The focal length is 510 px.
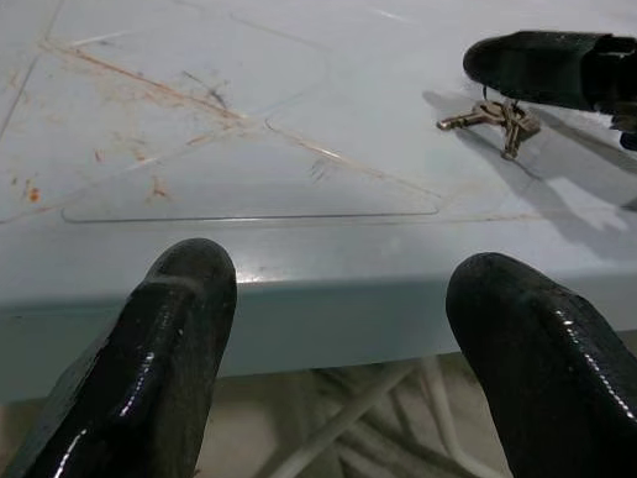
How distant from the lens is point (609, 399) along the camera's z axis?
61 mm

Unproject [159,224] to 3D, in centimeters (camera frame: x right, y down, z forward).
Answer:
(-5.0, -0.5, 15.7)

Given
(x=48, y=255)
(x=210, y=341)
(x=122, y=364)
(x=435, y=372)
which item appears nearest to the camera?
(x=122, y=364)

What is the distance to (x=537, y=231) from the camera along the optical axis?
0.622 ft

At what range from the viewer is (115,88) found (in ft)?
0.730

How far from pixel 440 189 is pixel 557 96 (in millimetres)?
75

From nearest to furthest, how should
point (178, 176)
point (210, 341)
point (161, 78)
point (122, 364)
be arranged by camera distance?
point (122, 364), point (210, 341), point (178, 176), point (161, 78)

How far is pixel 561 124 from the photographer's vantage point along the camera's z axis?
26.9 cm

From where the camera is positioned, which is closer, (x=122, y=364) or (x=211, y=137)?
(x=122, y=364)

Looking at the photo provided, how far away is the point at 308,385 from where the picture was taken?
2.708 feet

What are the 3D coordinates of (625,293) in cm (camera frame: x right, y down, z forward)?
(12.1, 2.1, 20.2)

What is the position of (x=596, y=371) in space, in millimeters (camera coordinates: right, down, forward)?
(35, 16, 64)

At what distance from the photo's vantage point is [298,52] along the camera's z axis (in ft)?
0.967

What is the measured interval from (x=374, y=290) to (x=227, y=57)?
6.76 inches

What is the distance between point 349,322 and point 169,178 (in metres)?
0.080

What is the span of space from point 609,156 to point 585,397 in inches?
8.79

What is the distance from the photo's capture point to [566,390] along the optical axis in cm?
6.7

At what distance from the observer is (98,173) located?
0.172 meters

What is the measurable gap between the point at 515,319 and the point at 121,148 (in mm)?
156

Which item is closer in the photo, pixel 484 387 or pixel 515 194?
pixel 484 387

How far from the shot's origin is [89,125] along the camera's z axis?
0.639 ft

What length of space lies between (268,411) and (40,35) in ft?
2.560

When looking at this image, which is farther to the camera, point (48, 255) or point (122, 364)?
point (48, 255)
